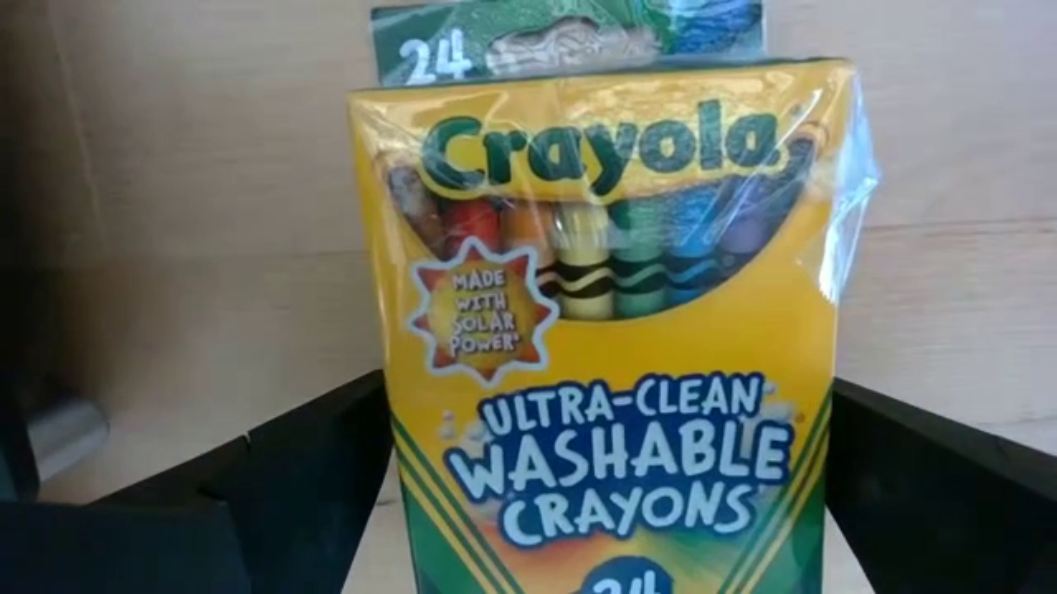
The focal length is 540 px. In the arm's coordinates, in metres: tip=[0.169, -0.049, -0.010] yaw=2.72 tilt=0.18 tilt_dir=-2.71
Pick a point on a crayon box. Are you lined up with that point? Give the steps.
Crayon box: pixel (611, 314)
Where the gripper would land: (582, 395)
Error right in the image ≈ -0.002 m
Error up in the image ≈ 0.024 m
Image right, in the arm's axes = (cos(yaw), sin(yaw)) = (cos(2.72), sin(2.72)) = (-0.912, 0.409)
Image up, in the arm's axes = (-sin(yaw), cos(yaw)) = (-0.409, -0.912)
Move = error right × image right + error up × image up = -0.002 × (-0.912, 0.409) + 0.024 × (-0.409, -0.912) = (-0.008, -0.023) m
Target = tip + move = (0.169, -0.049) + (-0.008, -0.023) = (0.161, -0.072) m
Length of the move = √((-0.008)² + (-0.023)²) = 0.024 m
Lined up (within 0.02 m)? 0.024 ≥ 0.02, so no
